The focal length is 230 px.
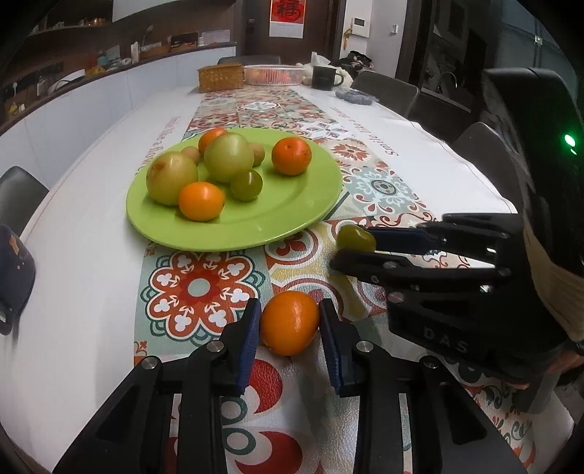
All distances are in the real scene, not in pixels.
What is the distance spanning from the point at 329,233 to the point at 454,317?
0.424 ft

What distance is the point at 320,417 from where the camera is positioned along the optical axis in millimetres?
95

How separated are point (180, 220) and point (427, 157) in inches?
16.23

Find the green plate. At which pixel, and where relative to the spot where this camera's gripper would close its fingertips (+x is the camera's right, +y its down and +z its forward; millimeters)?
[292,226], offset (2, -50, 27)

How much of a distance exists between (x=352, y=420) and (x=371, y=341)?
2.05 inches

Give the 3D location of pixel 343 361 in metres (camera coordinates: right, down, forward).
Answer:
(0.020, 0.042, 0.073)

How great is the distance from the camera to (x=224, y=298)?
140mm

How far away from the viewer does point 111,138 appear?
0.361 m

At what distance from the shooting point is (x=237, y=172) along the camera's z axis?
190 mm

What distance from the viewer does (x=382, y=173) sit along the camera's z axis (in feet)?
0.866

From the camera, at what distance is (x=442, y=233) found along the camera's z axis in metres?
0.130

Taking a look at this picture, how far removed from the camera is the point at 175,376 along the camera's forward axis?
64mm

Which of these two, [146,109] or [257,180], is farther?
[146,109]

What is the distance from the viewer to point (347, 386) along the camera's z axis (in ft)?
0.209

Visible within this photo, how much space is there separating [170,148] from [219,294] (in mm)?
212

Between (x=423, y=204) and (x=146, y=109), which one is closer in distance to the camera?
(x=423, y=204)

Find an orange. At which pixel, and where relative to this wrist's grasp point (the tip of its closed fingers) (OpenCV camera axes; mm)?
[289, 322], offset (0, 1, -26)

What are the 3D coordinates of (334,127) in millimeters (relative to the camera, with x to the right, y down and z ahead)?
(83, -222, 367)

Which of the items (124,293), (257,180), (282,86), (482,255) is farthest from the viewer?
(282,86)
